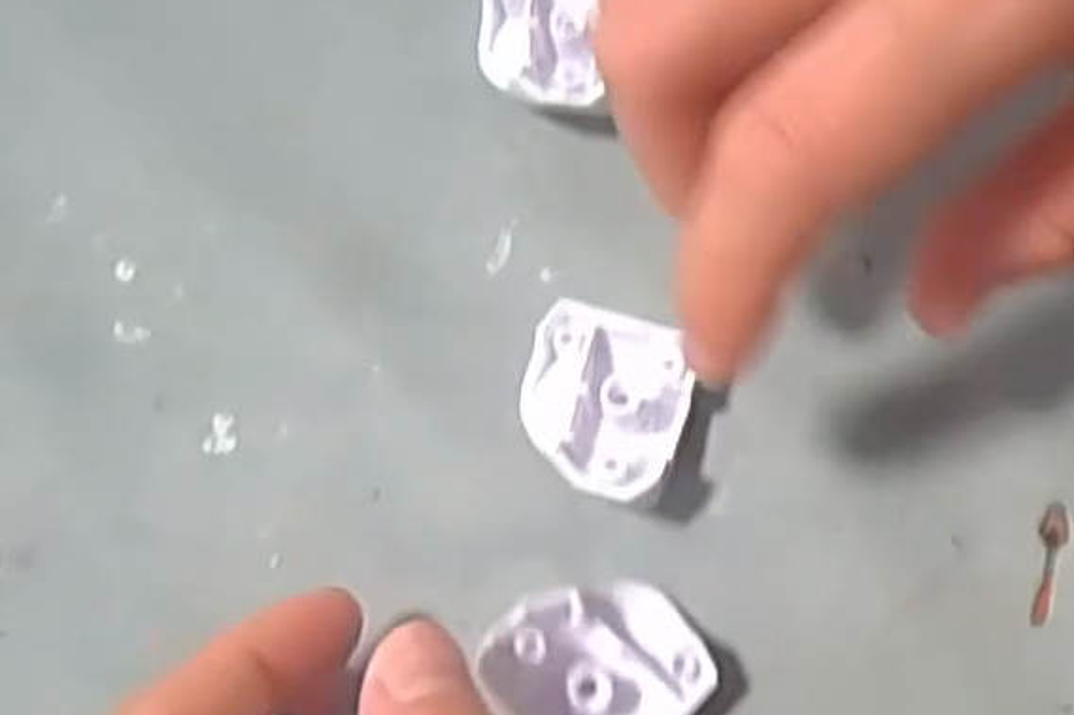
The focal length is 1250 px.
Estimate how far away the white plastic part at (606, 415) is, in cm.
22.8
